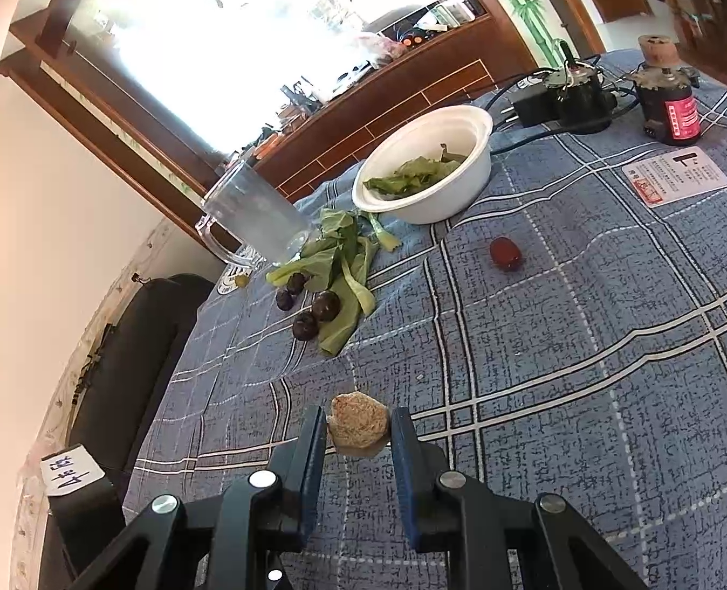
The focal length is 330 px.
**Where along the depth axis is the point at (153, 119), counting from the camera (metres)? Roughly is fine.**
The depth is 1.06m.

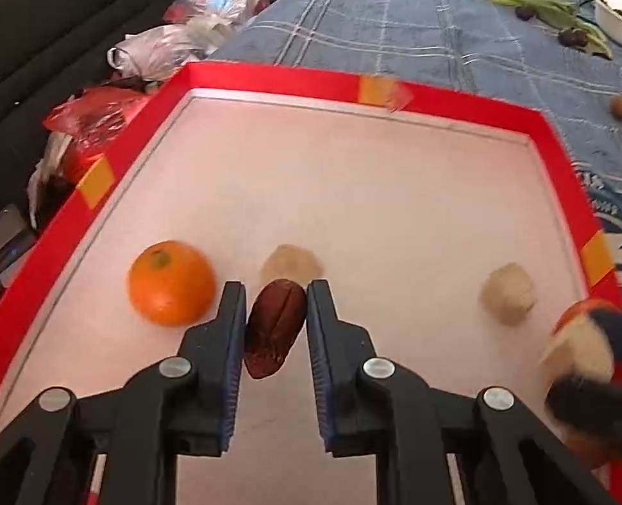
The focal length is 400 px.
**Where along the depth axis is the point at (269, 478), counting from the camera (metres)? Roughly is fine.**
The depth is 0.12m.

